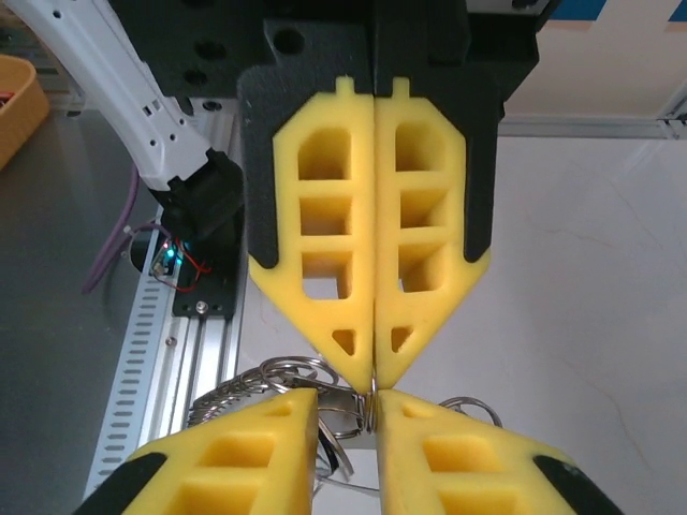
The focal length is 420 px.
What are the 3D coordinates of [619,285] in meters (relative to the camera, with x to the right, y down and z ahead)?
(0.352, 0.036, 0.528)

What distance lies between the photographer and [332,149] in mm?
87

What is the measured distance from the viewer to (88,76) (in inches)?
13.18

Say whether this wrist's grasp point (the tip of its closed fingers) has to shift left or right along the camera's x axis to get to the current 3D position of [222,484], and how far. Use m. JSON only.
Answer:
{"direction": "left", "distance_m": 0.018}

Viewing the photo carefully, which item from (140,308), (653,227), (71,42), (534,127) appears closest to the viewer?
(71,42)

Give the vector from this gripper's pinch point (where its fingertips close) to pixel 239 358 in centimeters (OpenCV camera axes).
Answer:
(-11.3, 7.8, 37.0)

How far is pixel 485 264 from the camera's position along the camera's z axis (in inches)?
3.55

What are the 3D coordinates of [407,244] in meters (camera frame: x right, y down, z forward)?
(0.014, -0.003, 0.088)

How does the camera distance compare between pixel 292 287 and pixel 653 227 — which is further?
pixel 653 227

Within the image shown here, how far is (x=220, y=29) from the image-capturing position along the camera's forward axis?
3.45 inches

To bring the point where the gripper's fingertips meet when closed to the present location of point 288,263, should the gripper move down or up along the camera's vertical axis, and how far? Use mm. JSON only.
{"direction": "up", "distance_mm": 32}

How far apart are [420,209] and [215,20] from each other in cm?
5.8

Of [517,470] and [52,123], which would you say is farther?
[52,123]

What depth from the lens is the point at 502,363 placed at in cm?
47.1

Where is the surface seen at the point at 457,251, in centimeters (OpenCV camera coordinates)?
(2.5, -0.1, 8.9)

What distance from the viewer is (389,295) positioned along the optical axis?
0.289ft

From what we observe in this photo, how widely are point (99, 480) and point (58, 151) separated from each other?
460 mm

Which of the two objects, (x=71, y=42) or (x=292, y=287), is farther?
(x=71, y=42)

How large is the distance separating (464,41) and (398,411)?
75 mm

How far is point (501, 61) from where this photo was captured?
0.111 m

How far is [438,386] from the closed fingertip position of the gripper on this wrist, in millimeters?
390

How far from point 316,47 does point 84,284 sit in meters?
0.524

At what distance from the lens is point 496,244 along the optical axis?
555 millimetres

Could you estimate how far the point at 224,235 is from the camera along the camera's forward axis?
492 mm

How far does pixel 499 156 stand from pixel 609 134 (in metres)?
0.229

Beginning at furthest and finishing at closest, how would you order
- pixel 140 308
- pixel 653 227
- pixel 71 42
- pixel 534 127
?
1. pixel 534 127
2. pixel 653 227
3. pixel 140 308
4. pixel 71 42

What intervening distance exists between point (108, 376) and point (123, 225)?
19.7 cm
